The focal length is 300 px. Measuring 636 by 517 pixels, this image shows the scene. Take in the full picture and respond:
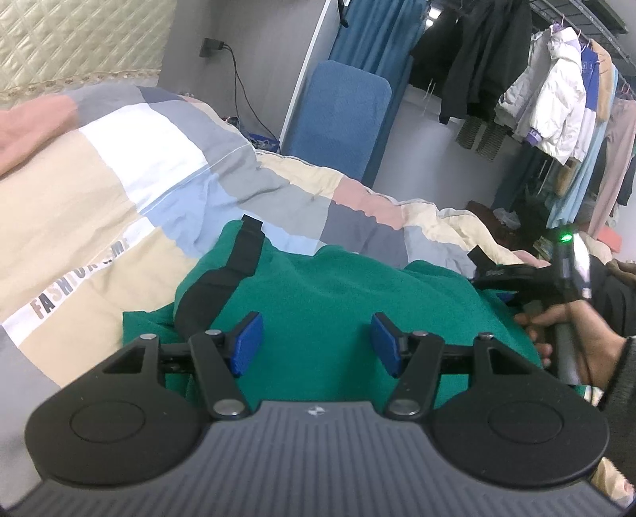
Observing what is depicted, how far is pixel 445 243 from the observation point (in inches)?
23.41

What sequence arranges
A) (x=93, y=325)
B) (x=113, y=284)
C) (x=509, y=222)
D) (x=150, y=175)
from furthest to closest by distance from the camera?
(x=509, y=222)
(x=150, y=175)
(x=113, y=284)
(x=93, y=325)

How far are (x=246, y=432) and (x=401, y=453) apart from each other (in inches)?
1.24

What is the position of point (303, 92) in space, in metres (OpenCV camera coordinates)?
(-0.067, -0.708, 1.213)

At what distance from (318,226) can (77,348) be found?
1.273ft

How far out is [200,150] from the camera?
44.9 centimetres

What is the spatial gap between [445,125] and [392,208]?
172.3cm

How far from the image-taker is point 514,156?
194.3 cm

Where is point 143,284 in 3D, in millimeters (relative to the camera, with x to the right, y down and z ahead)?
(-191, 39, 281)

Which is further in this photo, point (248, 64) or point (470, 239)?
point (248, 64)

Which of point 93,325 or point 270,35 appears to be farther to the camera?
point 270,35

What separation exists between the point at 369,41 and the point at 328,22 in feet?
2.295

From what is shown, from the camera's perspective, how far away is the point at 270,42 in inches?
41.41

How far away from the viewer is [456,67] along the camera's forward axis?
3.567ft

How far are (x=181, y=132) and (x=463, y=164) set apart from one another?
2.223 meters

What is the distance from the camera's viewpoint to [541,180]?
52.55 inches

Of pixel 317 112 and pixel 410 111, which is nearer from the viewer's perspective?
pixel 317 112

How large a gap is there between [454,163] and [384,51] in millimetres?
1015

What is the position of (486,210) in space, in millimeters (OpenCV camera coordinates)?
(1324, -307, 2064)

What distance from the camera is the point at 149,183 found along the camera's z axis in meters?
0.344

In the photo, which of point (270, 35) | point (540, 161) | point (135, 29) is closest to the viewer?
point (135, 29)

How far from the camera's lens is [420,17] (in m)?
1.515

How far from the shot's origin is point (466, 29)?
3.254ft
